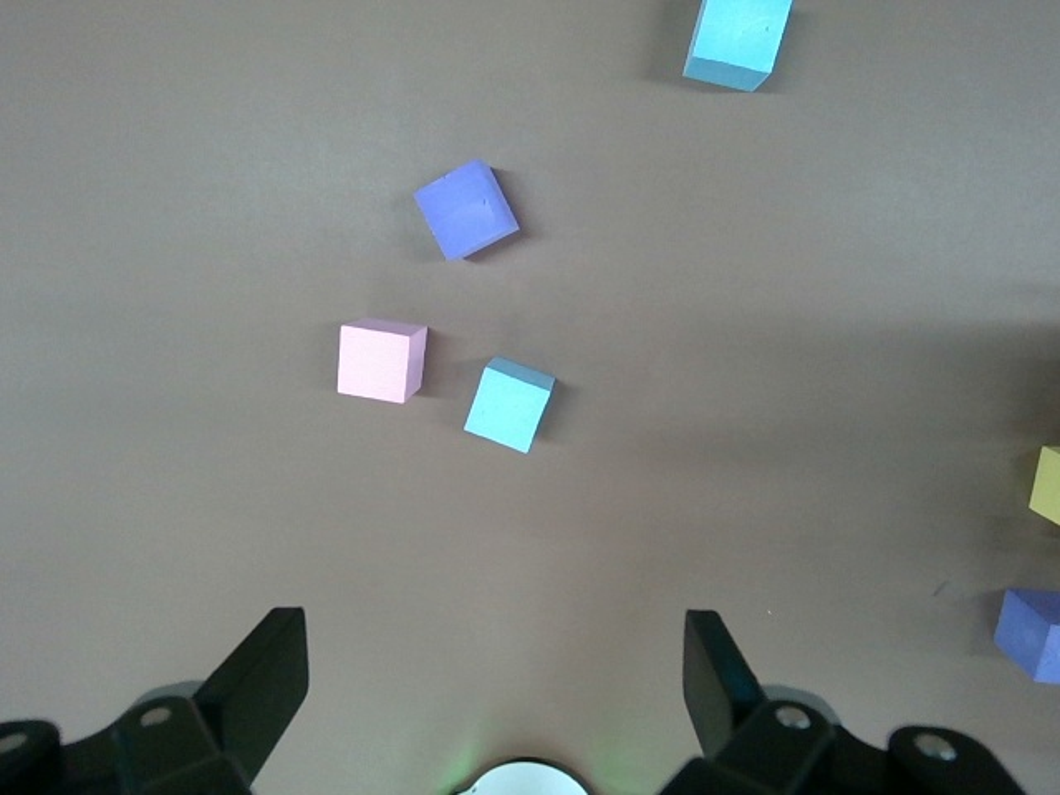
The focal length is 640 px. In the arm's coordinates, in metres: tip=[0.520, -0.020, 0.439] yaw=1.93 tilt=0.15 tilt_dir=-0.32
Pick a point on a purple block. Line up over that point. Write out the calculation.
Purple block: at (466, 207)
Spot straight below the gripper: (568, 374)
Error right in the picture ≈ -0.078 m
Error up in the picture ≈ 0.146 m
Picture right, in the arm's axes = (cos(yaw), sin(yaw)) = (cos(1.93), sin(1.93)) = (-0.352, 0.936)
Picture up, in the arm's axes = (-sin(yaw), cos(yaw)) = (-0.936, -0.352)
Move = error right · picture right + error up · picture up = -0.078 · (-0.352, 0.936) + 0.146 · (-0.936, -0.352) = (-0.109, -0.124) m
Target = tip + move = (0.520, -0.020) + (-0.109, -0.124) = (0.411, -0.144) m
Length of the move = √((-0.109)² + (-0.124)²) = 0.165 m
Lined up already (within 0.02 m)? 0.165 ≥ 0.02, so no
